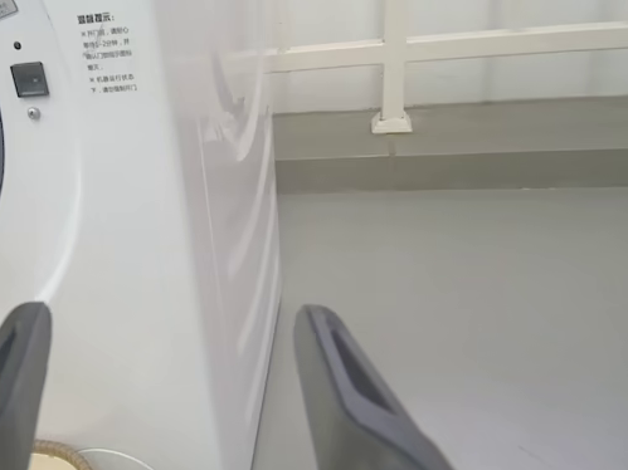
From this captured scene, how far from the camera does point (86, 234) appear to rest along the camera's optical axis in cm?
39.2

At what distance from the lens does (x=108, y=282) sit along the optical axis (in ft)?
1.349

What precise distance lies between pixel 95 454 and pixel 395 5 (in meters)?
0.869

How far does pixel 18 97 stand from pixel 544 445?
1.979ft

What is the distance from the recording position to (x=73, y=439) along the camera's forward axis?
0.502m

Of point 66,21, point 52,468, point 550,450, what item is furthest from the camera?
point 550,450

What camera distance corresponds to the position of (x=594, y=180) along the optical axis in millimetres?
1188

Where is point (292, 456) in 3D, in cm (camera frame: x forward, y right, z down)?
(66.6, -2.5, 23.4)

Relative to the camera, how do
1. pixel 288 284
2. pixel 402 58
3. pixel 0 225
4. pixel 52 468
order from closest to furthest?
pixel 0 225 < pixel 52 468 < pixel 288 284 < pixel 402 58

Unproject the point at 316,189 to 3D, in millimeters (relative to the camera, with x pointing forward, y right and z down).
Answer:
(1171, -1, -83)

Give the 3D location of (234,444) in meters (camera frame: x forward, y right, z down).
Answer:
(0.549, -0.071, 0.186)

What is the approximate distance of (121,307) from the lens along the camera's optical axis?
1.388 ft

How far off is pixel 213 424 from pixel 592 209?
0.846 meters

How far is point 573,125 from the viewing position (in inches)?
48.35

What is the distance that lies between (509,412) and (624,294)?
29.1 centimetres

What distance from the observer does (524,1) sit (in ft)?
3.695

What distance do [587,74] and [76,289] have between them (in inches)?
44.51

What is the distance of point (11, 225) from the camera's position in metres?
0.413

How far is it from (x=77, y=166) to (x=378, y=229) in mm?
752

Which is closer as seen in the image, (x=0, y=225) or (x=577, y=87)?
(x=0, y=225)

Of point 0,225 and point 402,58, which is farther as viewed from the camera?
point 402,58

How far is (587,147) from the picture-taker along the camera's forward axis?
1159mm

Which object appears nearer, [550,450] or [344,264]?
[550,450]
